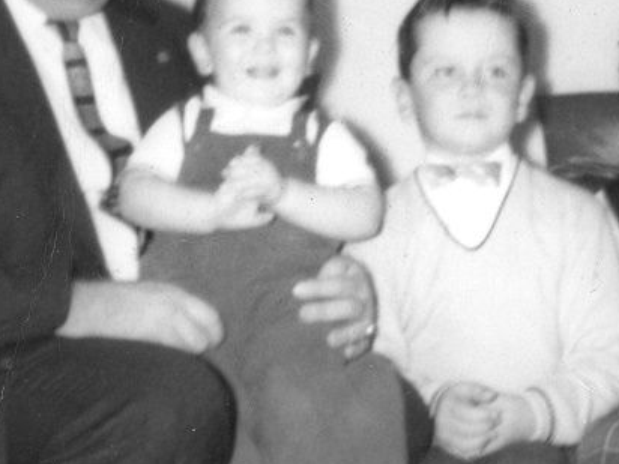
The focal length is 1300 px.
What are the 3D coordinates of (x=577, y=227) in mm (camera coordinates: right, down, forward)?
(408, -6, 1957)

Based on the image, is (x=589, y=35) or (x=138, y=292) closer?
(x=138, y=292)

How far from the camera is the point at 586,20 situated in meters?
2.67

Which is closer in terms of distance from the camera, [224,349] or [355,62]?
[224,349]

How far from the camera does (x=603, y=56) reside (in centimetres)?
268

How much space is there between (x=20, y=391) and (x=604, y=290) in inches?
32.7

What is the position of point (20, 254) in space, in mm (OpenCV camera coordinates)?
(-404, 31, 1904)

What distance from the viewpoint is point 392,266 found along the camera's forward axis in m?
1.98

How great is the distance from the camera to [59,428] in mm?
1711

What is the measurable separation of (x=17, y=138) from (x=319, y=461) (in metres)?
0.65

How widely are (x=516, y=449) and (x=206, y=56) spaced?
2.43 feet

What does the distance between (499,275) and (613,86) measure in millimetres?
914

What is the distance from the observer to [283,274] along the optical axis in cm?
188

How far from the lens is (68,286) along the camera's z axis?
1.81m

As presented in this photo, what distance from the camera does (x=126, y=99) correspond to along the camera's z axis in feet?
6.92

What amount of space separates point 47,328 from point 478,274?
24.3 inches

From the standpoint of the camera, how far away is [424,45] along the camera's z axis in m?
1.98

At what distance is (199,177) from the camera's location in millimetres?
1919

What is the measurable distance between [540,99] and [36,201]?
102 centimetres

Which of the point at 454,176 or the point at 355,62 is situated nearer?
the point at 454,176

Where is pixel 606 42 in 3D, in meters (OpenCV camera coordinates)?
(0.62, -0.40, 2.67)
